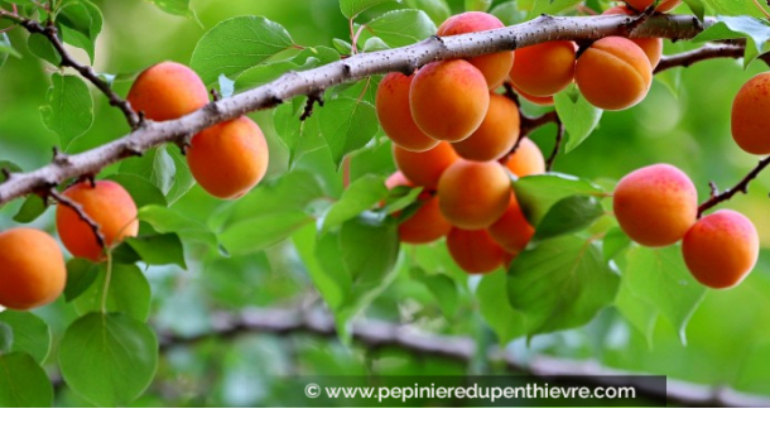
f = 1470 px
straight-line distance the green leaf near (561, 284) to the dark branch in background near (461, 355) = 383 mm
distance between the apricot near (655, 205) and the ripe apricot near (101, 213) = 282 mm
camera range to the green leaf near (561, 284) = 826 mm
estimated depth of the dark branch in background near (461, 355) = 1193 mm
camera-to-spot at (114, 234) distance = 699 mm
depth of the apricot near (655, 205) = 765 mm
distance from camera to the ripe apricot near (101, 213) = 690 mm
the spot at (149, 236) z distance from camera = 710 mm
